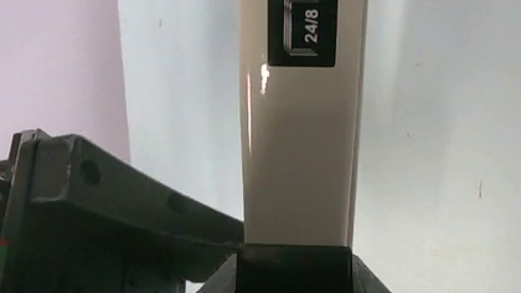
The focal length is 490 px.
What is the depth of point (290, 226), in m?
0.125
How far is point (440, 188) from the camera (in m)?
0.287
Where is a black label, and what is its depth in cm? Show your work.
Pixel: (303, 6)
Edge pixels: (268, 19), (336, 19)
Span in the image = 336 − 268 = 68 px
Real span ≈ 1.5 cm
Distance from the camera = focal length × real span / span in the image = 490 × 1.5 / 68 = 10.8 cm
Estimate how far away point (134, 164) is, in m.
0.635
